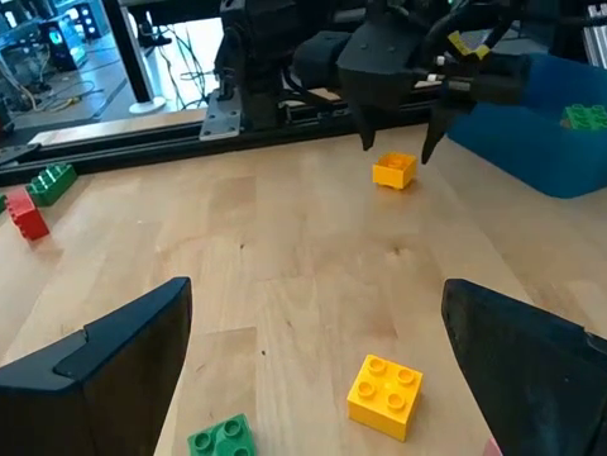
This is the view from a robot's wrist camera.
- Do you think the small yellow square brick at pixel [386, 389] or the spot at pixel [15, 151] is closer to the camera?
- the small yellow square brick at pixel [386, 389]
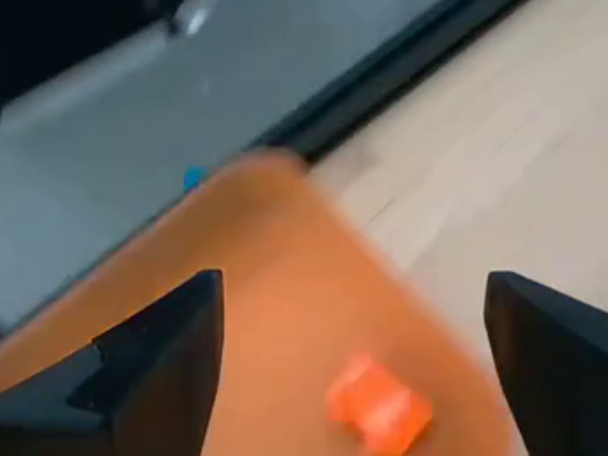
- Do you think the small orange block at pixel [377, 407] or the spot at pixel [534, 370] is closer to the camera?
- the spot at pixel [534, 370]
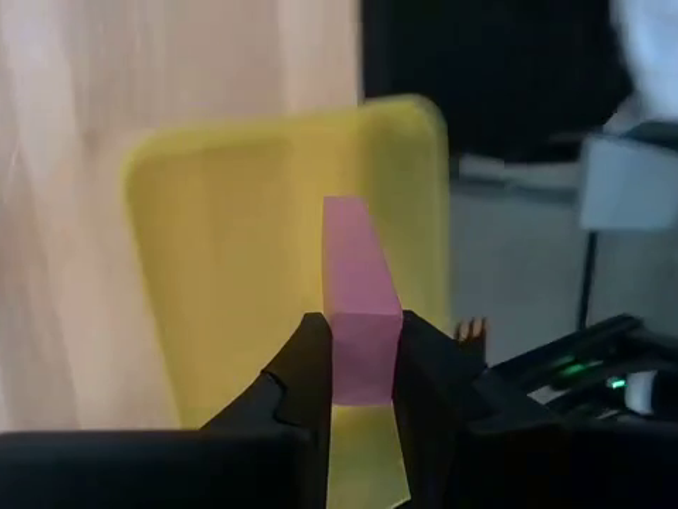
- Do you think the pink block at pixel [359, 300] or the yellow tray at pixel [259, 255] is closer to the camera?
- the pink block
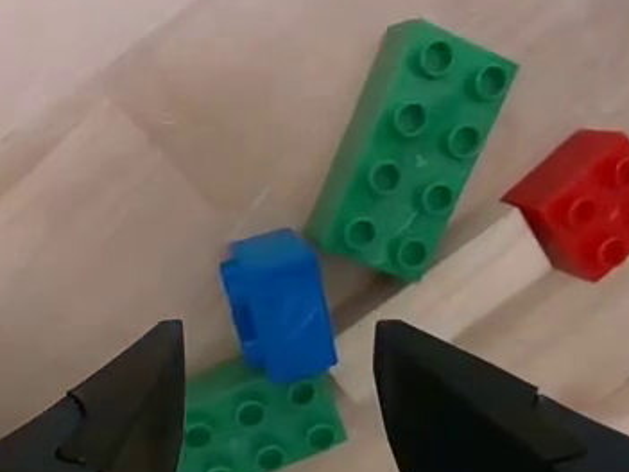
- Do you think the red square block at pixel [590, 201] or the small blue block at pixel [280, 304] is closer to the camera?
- the small blue block
